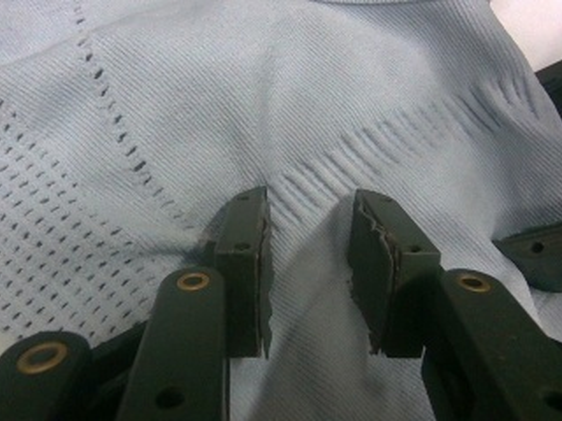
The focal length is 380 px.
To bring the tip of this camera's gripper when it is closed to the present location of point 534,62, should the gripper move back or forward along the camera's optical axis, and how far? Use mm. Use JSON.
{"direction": "forward", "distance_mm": 72}

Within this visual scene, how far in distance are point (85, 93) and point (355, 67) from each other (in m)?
0.077

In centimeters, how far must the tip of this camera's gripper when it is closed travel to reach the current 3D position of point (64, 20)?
10.2

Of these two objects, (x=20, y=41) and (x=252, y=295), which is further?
(x=20, y=41)

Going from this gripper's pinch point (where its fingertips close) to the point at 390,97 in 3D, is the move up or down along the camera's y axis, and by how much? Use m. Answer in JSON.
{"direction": "up", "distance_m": 0.040}

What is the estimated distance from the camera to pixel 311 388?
3.58 inches

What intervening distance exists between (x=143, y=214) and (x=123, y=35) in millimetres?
57

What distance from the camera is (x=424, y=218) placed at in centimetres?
10.2

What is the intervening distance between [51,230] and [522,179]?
127 mm

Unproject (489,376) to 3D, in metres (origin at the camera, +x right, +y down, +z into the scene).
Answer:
(0.028, 0.022, 0.050)

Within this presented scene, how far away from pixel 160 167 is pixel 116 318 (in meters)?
0.037

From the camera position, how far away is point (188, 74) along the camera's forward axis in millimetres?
110

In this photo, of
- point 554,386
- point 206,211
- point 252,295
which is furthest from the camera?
point 206,211

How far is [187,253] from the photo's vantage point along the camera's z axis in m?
0.093

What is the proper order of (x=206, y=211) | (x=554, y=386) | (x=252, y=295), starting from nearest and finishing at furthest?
(x=554, y=386) < (x=252, y=295) < (x=206, y=211)

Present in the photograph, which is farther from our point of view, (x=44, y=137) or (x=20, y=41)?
(x=20, y=41)

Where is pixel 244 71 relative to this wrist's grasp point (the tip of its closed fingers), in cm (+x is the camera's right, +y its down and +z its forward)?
(-1.9, -4.9, 0.0)

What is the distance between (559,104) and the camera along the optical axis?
13.0 centimetres

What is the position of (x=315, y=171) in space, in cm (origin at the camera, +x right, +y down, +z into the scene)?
(0.9, -1.0, 10.1)

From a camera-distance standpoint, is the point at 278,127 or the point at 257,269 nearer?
the point at 257,269

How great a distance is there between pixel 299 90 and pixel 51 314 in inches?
3.36

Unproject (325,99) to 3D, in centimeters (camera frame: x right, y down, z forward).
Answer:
(1.2, -3.0, 10.4)

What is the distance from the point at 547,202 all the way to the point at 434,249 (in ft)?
0.177

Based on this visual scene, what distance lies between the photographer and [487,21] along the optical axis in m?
0.101

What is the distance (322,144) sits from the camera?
10.2cm

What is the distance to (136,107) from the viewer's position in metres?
0.107

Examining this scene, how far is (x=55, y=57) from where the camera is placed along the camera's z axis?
0.343 ft
